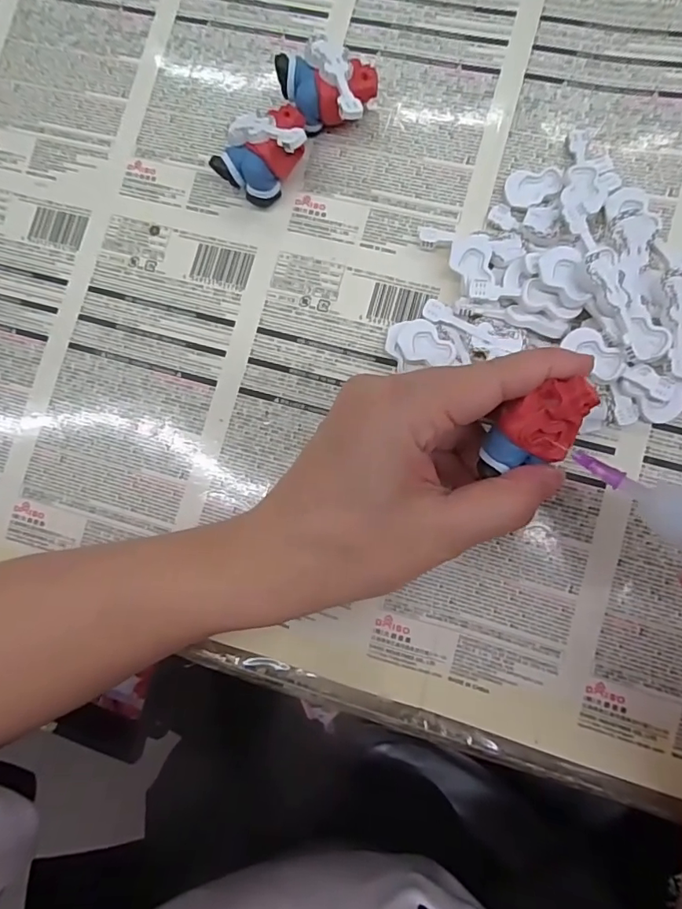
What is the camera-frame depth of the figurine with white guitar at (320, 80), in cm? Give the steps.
Opposite edges: (287, 101), (370, 63)
Physical size across the line of sight ≈ 4.5 cm
Size in pixels = √((370 − 287)² + (101 − 63)²) = 91 px
Focal length ≈ 510 px
Depth = focal length × physical size ÷ size in pixels = 510 × 4.5 ÷ 91 = 25.2 cm
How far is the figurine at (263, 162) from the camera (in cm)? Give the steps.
Opposite edges: (288, 103), (238, 189)
Physical size across the line of sight ≈ 4.9 cm
Size in pixels = √((288 − 238)² + (189 − 103)²) = 99 px
Depth = focal length × physical size ÷ size in pixels = 510 × 4.9 ÷ 99 = 25.2 cm
